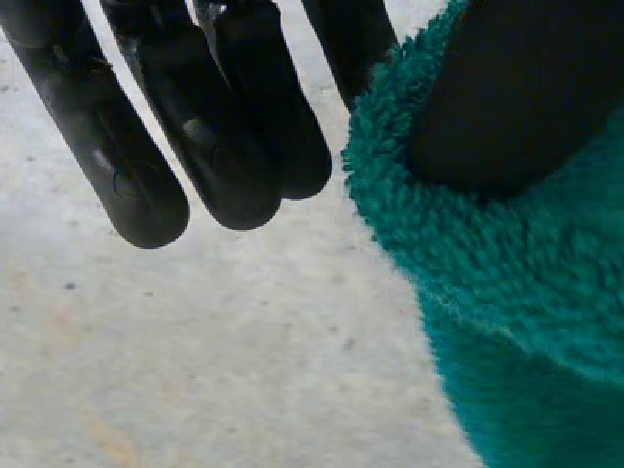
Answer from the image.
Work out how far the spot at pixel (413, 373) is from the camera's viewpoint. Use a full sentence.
Looking through the camera, the spot at pixel (413, 373) is about 53.5 centimeters away.

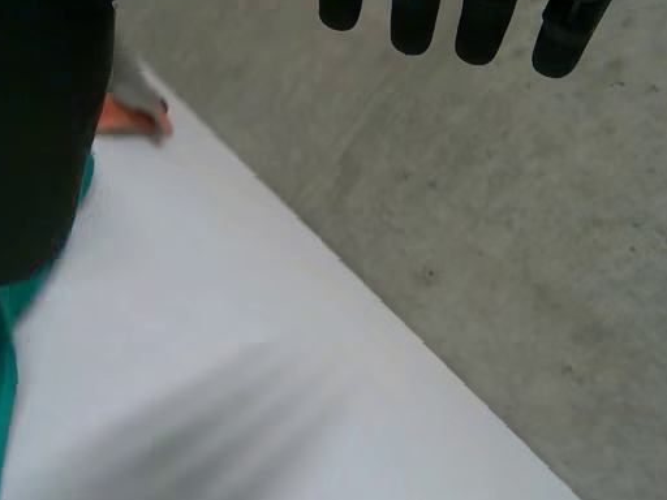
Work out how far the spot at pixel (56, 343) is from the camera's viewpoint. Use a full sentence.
Looking through the camera, the spot at pixel (56, 343) is about 33.4 centimeters away.

